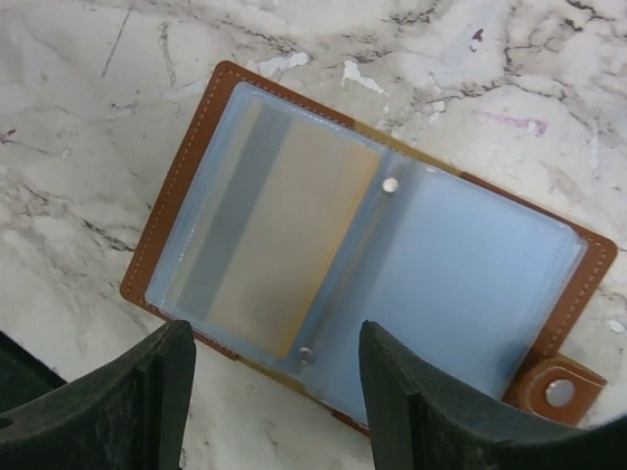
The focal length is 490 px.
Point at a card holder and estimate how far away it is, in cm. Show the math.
Location: (319, 234)
Edge pixels: (165, 184), (600, 387)
Size in the image = √((600 - 165)² + (387 - 184)²) = 480 px
Physical size ≈ 17.1 cm
Distance from the camera = focal length × physical size / size in the image = 490 × 17.1 / 480 = 17.5 cm
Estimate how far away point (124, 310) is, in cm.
20.8
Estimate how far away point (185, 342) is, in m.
0.14
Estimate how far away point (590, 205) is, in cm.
17.1
